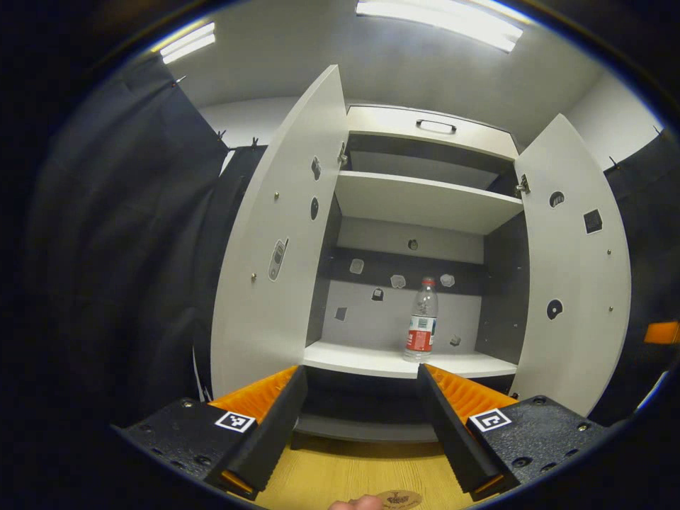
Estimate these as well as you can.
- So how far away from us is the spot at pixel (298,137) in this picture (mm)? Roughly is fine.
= 248
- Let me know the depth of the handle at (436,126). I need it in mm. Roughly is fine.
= 470
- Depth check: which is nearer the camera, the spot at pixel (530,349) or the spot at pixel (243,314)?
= spot at pixel (243,314)
